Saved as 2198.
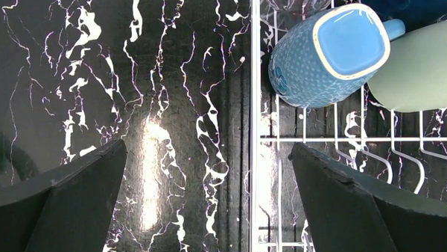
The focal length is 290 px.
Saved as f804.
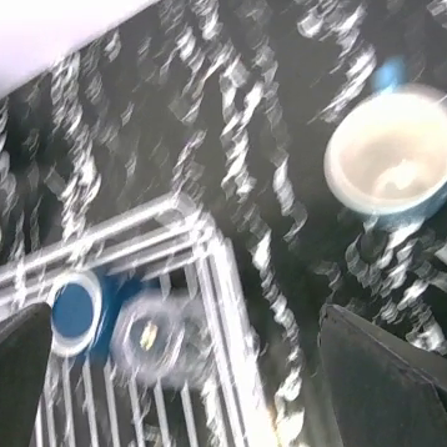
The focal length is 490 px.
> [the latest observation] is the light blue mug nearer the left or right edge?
right
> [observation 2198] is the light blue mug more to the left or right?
right
